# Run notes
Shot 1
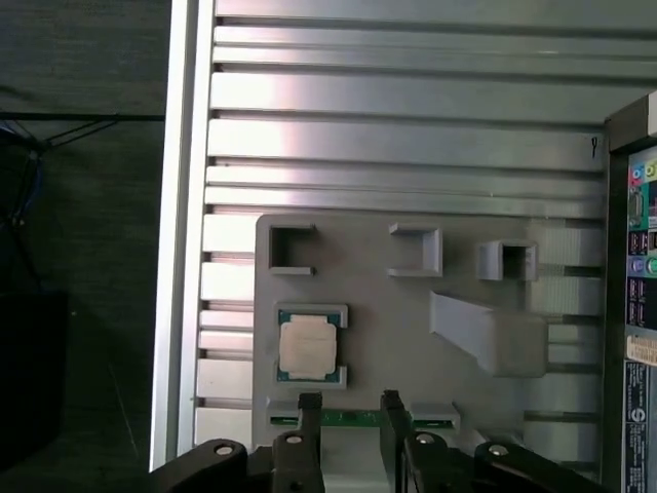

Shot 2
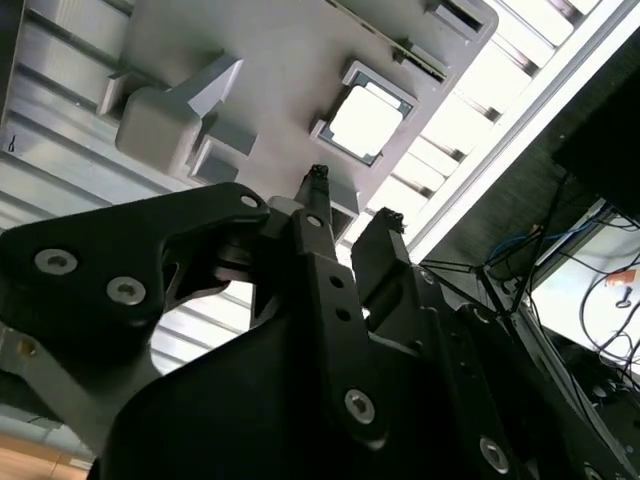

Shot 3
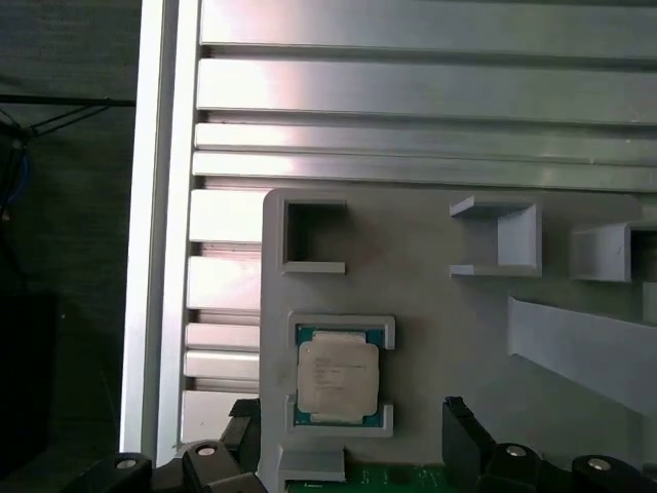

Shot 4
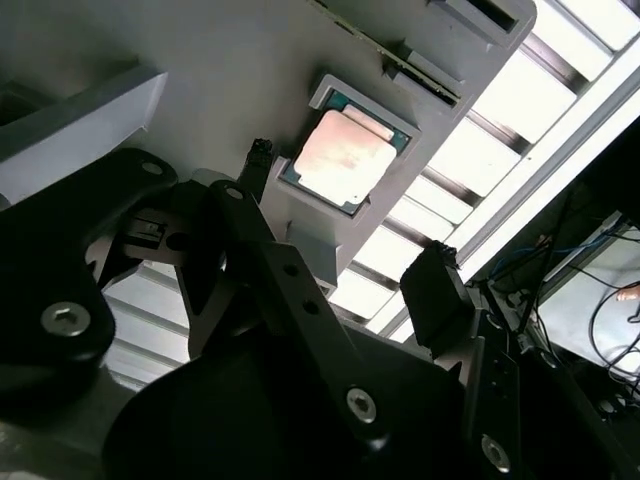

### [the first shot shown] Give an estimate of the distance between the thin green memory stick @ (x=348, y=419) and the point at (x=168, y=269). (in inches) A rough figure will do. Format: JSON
{"value_in": 7}

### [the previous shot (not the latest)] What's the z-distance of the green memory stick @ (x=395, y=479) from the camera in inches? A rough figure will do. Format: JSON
{"value_in": 8}

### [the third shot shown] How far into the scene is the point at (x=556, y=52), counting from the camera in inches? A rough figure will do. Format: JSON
{"value_in": 9}

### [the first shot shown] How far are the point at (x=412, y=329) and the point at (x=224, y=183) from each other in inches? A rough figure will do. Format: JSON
{"value_in": 8}

